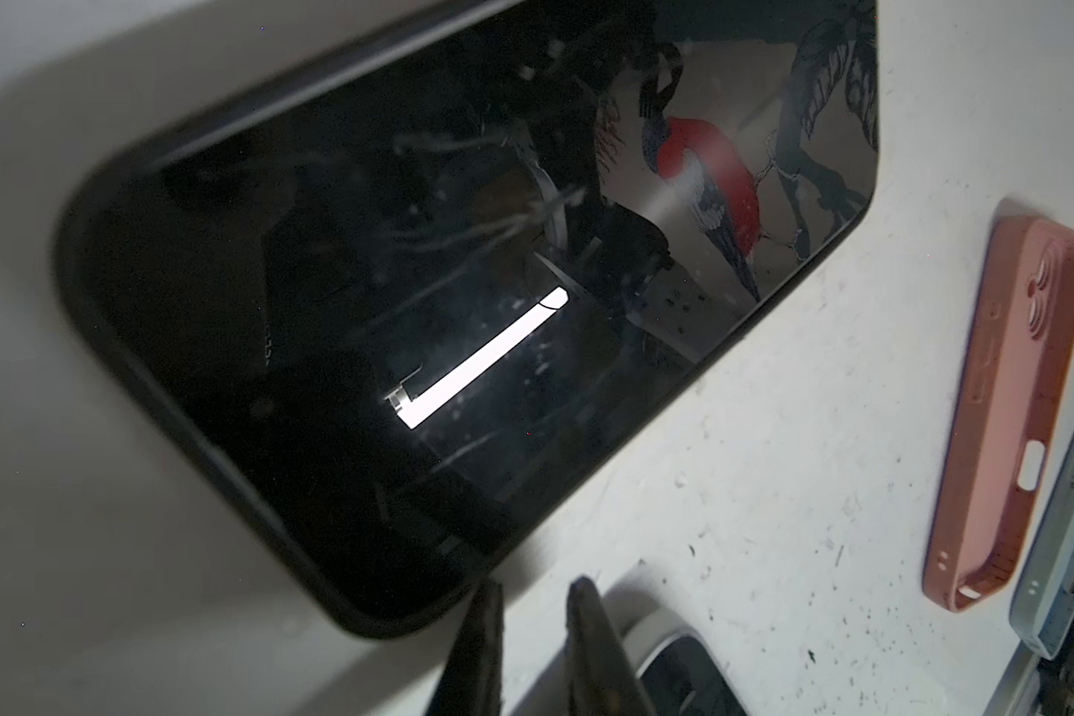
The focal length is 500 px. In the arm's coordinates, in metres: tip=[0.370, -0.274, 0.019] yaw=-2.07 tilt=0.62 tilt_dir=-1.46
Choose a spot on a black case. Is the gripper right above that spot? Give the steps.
Black case: at (72, 282)
Going straight down, the gripper lands at: (512, 586)
Gap right in the picture ≈ -0.059 m
Gap up in the picture ≈ 0.058 m
Picture right, in the arm's axes = (cos(yaw), sin(yaw)) = (cos(-2.07), sin(-2.07)) = (-0.479, -0.878)
Picture up, in the arm's axes = (-sin(yaw), cos(yaw)) = (0.878, -0.479)
Move = gap right * picture right + gap up * picture up = -0.059 * (-0.479, -0.878) + 0.058 * (0.878, -0.479) = (0.079, 0.024) m
Target = tip + move = (0.370, -0.274) + (0.079, 0.024) = (0.449, -0.250) m
Distance to move = sqrt(0.079^2 + 0.024^2) = 0.083 m
Lined up (within 0.02 m)? 0.083 >= 0.02, so no
